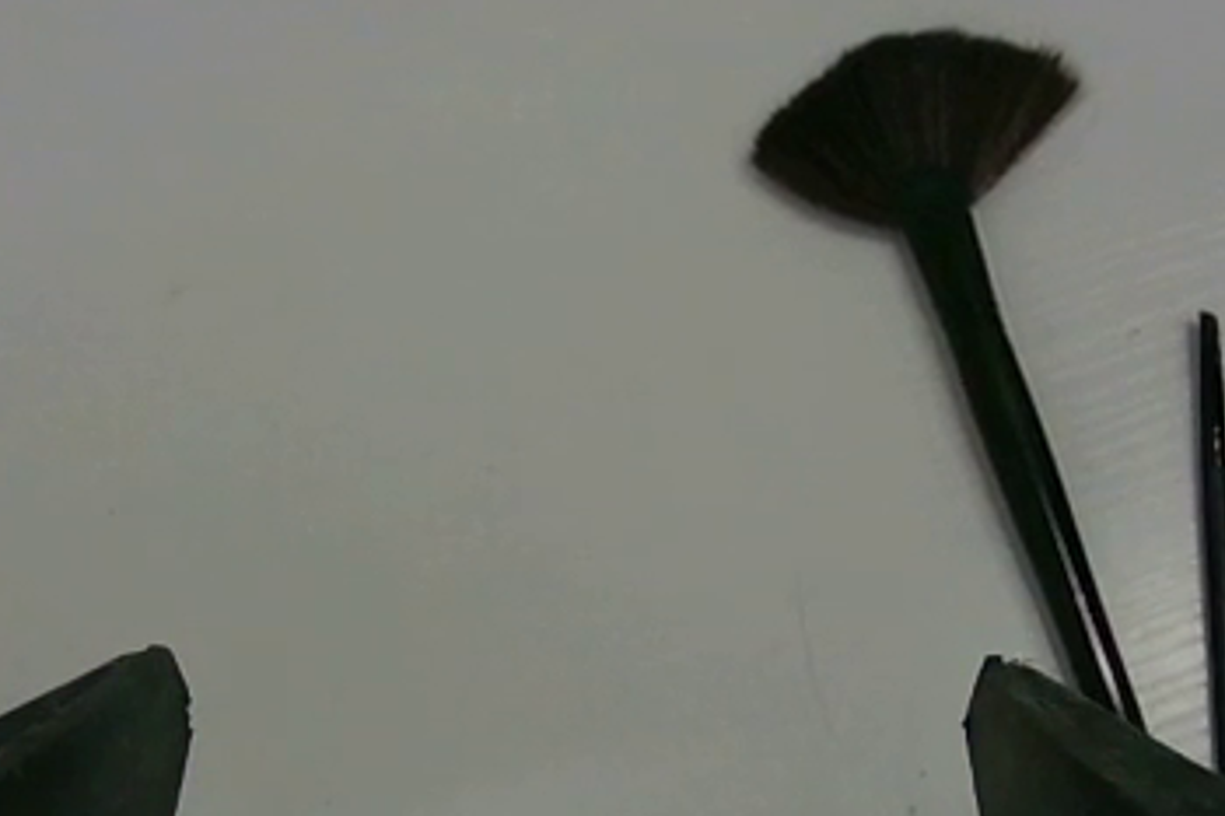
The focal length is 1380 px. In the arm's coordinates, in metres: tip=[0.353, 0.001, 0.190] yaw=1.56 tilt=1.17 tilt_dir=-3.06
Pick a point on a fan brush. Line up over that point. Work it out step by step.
Fan brush: at (922, 127)
Where the gripper would land: (775, 808)
Gap right in the picture ~ 0.045 m
Gap up in the picture ~ 0.162 m
Picture right, in the arm's axes = (cos(yaw), sin(yaw)) = (cos(1.56), sin(1.56)) = (0.011, 1.000)
Picture up, in the arm's axes = (-sin(yaw), cos(yaw)) = (-1.000, 0.011)
Move = gap right * picture right + gap up * picture up = 0.045 * (0.011, 1.000) + 0.162 * (-1.000, 0.011) = (-0.162, 0.047) m
Goal = tip + move = (0.353, 0.001) + (-0.162, 0.047) = (0.191, 0.048) m
Distance to move = sqrt((-0.162)**2 + 0.047**2) = 0.169 m
Lined up before the move (within 0.02 m)? 0.169 >= 0.02, so no
